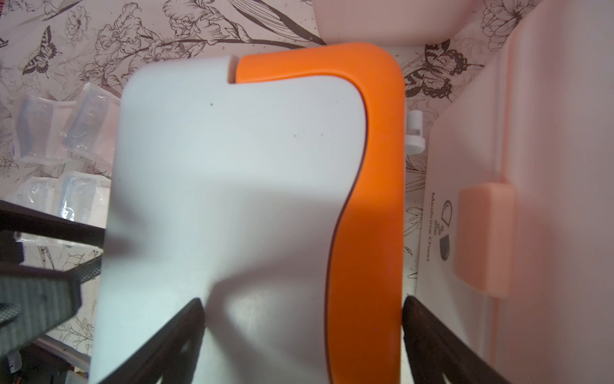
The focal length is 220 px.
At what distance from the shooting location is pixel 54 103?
0.349m

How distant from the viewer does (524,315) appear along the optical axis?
0.082m

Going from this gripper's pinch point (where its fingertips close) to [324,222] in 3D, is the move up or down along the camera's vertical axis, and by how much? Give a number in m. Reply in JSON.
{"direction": "up", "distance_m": 0.038}

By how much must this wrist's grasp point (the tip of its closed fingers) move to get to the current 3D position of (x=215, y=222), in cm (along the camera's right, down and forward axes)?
(-3.9, -3.6, 0.1)

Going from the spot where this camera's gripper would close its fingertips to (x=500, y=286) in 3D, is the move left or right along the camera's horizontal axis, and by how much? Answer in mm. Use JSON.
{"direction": "right", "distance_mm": 81}

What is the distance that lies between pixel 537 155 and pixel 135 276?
7.24 inches

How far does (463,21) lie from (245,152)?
0.891 ft

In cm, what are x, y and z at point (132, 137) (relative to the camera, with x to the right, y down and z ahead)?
(-8.9, -2.5, 11.4)

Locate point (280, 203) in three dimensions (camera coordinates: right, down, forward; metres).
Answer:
(-0.009, 0.006, 0.090)

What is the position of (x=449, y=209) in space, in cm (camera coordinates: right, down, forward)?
(10.5, 1.4, 15.3)

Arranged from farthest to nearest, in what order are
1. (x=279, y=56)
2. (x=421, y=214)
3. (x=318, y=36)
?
(x=318, y=36) → (x=421, y=214) → (x=279, y=56)

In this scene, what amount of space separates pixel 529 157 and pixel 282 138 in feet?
0.331

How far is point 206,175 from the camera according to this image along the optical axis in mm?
99

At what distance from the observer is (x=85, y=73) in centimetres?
34.4

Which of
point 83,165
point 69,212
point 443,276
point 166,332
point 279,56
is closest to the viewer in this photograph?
point 166,332

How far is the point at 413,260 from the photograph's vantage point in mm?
221

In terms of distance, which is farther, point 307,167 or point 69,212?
point 69,212

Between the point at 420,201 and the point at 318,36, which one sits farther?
the point at 318,36

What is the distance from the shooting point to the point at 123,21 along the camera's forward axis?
0.335 meters

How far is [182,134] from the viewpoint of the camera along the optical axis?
0.105m

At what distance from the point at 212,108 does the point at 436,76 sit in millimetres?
238

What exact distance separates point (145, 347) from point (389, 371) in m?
0.083

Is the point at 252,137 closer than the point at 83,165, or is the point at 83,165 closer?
the point at 252,137

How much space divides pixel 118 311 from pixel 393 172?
0.144m

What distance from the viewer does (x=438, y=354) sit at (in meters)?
0.071

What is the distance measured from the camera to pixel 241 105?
10.0 cm

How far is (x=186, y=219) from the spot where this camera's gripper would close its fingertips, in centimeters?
6.5
